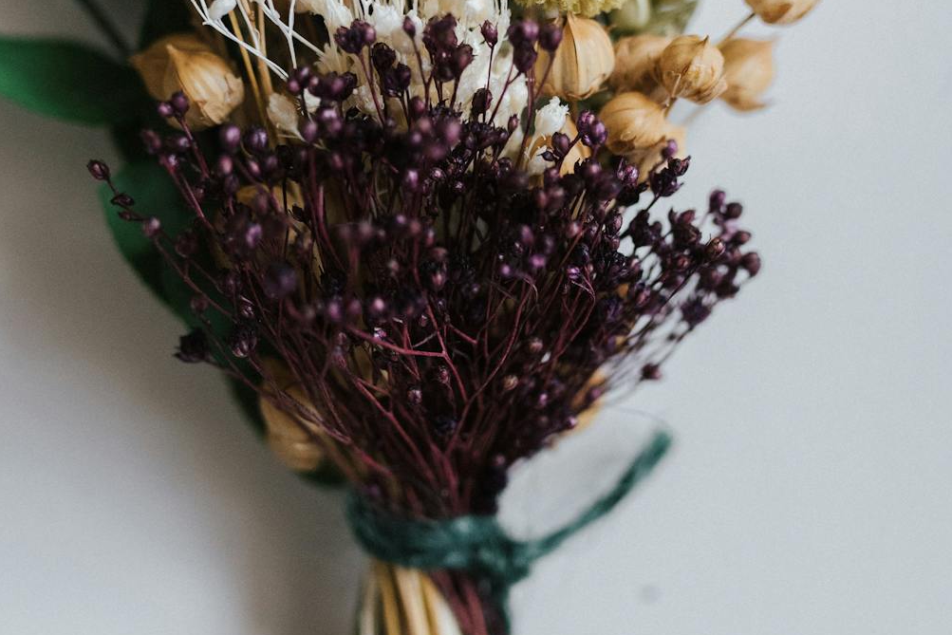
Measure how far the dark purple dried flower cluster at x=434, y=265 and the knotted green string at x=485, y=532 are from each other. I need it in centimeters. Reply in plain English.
Best guess: 4.9cm.
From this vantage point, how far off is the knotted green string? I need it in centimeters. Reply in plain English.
20.2cm.
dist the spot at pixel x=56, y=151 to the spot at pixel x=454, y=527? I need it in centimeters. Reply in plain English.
I get 6.8cm.
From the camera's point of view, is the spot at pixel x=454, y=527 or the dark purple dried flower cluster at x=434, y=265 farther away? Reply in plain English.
I think the spot at pixel x=454, y=527.
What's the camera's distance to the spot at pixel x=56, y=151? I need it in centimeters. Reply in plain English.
About 21.8cm.
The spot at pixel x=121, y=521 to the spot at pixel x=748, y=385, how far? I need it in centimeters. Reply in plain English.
approx 8.1cm
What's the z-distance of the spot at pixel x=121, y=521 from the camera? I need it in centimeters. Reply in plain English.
Somewhere near 21.8cm.
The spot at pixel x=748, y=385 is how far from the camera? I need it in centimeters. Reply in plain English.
The spot at pixel x=748, y=385 sits about 21.6cm away.
